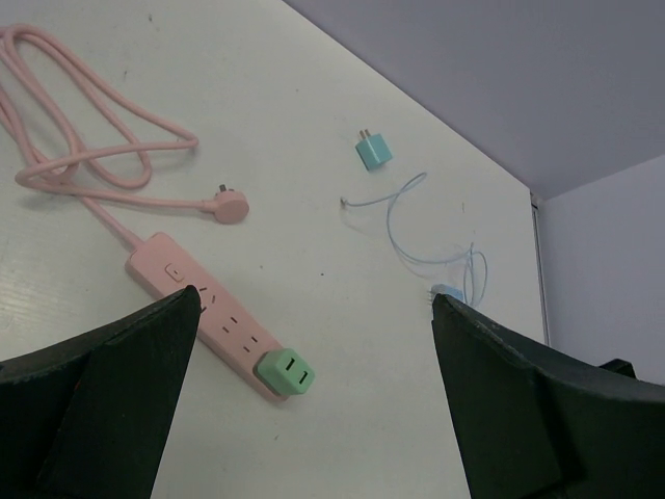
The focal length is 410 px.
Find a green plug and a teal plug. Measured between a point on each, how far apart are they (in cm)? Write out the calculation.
Green plug: pixel (286, 375), depth ≈ 35.9 cm
Teal plug: pixel (373, 153), depth ≈ 59.2 cm
Gap in the image plane ≈ 27.3 cm
Depth gap = 59.2 - 35.9 = 23.3 cm
Distance = sqrt(gap in the image plane^2 + depth gap^2) = sqrt(27.3^2 + 23.3^2) = 35.9 cm
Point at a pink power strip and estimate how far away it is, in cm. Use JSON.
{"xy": [209, 317], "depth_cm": 37.8}
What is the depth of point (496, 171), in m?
0.849
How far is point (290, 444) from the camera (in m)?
0.419
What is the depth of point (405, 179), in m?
0.655
